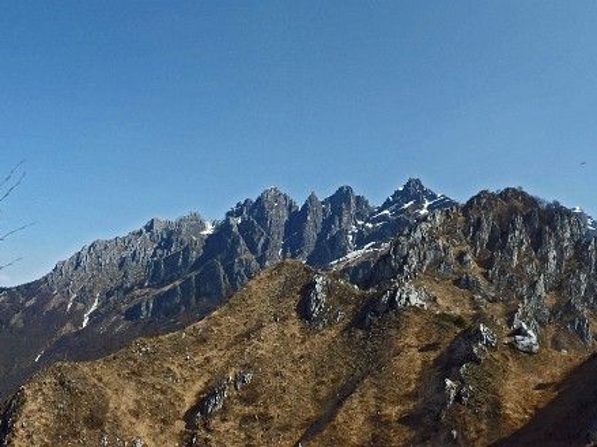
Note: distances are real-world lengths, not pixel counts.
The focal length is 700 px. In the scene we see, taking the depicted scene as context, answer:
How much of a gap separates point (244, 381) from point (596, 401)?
2492 cm

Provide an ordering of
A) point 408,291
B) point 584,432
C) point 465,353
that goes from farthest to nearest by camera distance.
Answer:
point 408,291
point 465,353
point 584,432

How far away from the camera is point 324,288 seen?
78.4 m

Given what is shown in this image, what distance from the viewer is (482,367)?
63.1 meters

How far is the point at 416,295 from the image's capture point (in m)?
76.8

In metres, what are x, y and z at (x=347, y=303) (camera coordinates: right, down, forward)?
(4.27, 8.35, 77.78)

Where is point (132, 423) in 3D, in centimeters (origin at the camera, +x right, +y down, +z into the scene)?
(-1313, 1590, 5452)

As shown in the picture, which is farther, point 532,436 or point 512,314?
point 512,314

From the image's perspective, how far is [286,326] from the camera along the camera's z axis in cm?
7300

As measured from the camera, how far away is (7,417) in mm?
51665

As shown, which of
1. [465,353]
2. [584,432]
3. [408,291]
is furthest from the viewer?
[408,291]

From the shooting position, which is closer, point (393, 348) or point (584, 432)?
point (584, 432)

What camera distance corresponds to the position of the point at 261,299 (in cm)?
7852

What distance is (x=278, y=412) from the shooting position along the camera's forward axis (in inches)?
2347

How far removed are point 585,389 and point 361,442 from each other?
16.0m

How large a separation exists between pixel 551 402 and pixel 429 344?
12.5m

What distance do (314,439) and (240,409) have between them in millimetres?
7366

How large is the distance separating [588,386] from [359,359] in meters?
17.4

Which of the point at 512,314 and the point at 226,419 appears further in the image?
the point at 512,314

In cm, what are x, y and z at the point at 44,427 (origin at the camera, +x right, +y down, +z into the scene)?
(-1912, 1560, 5053)

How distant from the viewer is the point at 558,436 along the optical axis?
173 feet

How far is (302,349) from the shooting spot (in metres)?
69.4

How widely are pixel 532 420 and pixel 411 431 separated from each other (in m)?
8.23
